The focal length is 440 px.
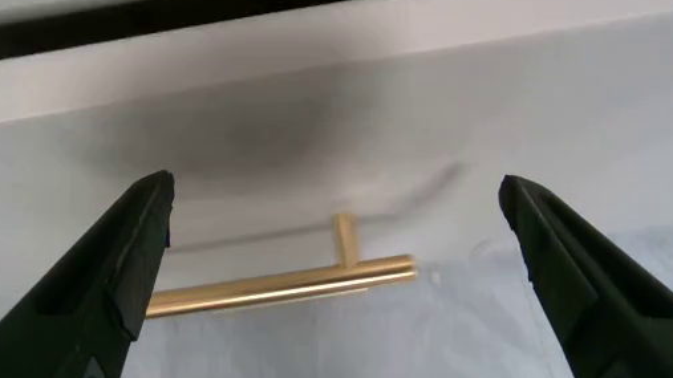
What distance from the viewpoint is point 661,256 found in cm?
64.5

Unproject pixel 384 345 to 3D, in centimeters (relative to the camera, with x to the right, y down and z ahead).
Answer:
(6.3, 21.4, 59.6)

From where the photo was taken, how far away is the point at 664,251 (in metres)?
0.647

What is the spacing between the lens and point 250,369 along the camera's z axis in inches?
22.33

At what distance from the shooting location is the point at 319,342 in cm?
58.9

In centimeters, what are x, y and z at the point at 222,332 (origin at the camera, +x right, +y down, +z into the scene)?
(-15.8, 19.6, 58.1)

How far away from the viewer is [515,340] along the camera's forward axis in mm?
610

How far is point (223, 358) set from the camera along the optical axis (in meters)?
0.570

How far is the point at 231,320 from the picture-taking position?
0.586 meters

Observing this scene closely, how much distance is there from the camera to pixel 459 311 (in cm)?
62.1

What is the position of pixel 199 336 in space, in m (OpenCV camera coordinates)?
(-0.189, 0.202, 0.579)

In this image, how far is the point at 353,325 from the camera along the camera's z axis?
23.65 inches
